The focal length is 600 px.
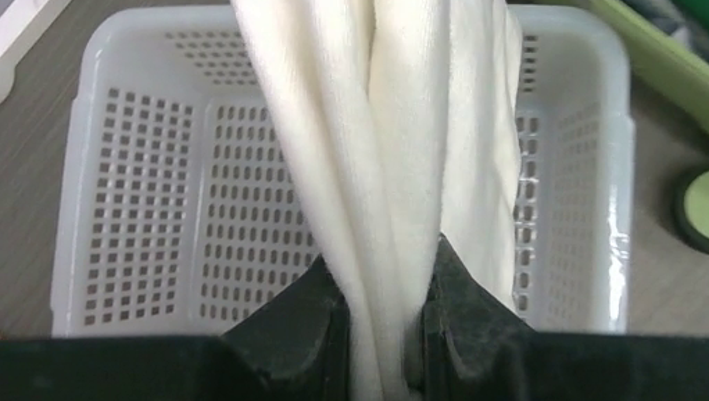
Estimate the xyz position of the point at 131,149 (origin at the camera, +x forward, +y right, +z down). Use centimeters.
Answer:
(43.5, -15.8, -3.7)

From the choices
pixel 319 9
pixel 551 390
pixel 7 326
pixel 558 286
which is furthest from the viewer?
pixel 7 326

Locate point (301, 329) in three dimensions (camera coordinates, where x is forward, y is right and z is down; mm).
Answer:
(83, -7, 17)

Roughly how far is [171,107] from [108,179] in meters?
0.07

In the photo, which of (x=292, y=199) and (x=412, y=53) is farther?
(x=292, y=199)

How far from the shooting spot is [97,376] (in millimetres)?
34

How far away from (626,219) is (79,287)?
0.34 meters

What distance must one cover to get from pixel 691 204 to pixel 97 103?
389mm

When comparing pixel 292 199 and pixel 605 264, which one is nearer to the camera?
pixel 605 264

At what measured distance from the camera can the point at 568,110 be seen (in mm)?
381

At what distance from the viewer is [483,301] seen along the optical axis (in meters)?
0.09

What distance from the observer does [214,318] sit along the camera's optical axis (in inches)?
19.02

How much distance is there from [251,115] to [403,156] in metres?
0.40

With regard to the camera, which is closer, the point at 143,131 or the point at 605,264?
the point at 605,264

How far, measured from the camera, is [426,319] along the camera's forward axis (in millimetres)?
88

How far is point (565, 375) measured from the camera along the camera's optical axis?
0.107ft

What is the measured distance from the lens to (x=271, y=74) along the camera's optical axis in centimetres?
10.1

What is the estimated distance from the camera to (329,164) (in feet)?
0.33

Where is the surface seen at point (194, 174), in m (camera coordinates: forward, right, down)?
(0.487, -0.126, -0.022)

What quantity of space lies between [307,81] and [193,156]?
402mm

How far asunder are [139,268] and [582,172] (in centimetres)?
31.5

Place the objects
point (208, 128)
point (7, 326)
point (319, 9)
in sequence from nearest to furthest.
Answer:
point (319, 9) < point (208, 128) < point (7, 326)

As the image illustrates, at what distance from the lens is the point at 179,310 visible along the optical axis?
0.48m
